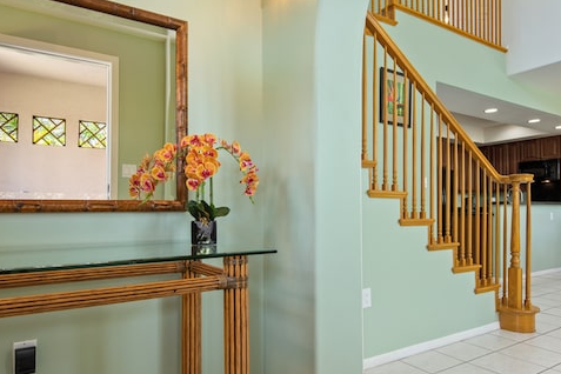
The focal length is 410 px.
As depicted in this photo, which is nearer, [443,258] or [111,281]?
[111,281]

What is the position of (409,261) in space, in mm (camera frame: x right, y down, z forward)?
(892, 512, 2805)

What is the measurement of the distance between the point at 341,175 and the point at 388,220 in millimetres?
999

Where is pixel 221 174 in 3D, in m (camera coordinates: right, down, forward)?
(-0.30, -0.07, 2.15)

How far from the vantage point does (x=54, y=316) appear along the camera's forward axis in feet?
5.92

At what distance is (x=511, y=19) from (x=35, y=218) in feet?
18.2

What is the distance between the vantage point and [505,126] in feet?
25.8

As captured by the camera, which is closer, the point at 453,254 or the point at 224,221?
the point at 224,221

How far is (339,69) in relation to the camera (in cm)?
185

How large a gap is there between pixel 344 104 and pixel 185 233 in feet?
3.24

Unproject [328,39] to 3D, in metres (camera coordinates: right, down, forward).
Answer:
(0.22, -0.66, 1.81)

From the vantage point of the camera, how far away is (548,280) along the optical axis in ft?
17.1

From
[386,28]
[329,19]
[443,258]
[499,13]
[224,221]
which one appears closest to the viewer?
[329,19]

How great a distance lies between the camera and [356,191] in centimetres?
193

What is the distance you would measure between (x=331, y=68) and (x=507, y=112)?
478cm

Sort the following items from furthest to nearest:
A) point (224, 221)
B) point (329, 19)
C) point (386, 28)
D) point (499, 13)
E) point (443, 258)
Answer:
1. point (499, 13)
2. point (386, 28)
3. point (443, 258)
4. point (224, 221)
5. point (329, 19)

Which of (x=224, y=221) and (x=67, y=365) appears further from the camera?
(x=224, y=221)

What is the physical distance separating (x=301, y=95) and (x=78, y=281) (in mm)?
1216

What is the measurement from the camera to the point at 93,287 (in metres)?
1.89

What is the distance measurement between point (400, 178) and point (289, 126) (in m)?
1.84

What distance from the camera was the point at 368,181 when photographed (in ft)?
8.79

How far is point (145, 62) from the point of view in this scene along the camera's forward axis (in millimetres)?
2007

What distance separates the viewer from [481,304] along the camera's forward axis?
10.5ft
